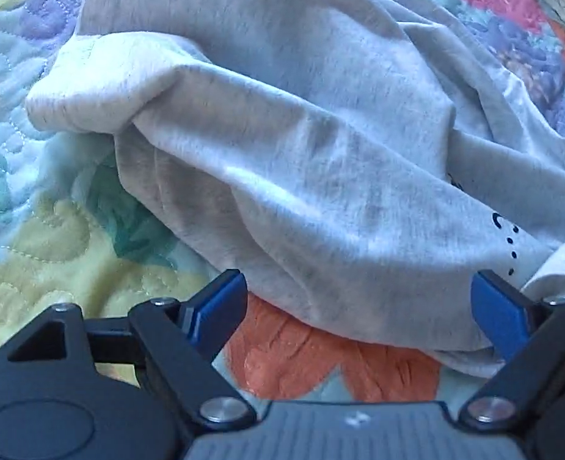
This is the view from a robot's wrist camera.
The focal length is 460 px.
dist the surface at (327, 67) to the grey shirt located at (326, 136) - 0.071m
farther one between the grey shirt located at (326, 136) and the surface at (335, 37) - the surface at (335, 37)
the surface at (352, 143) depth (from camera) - 0.184m
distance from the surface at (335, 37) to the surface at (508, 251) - 0.144m
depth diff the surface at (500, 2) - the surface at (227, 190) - 0.178m
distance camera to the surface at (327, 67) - 0.232m
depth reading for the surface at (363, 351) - 0.202m
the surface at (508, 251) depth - 0.198m
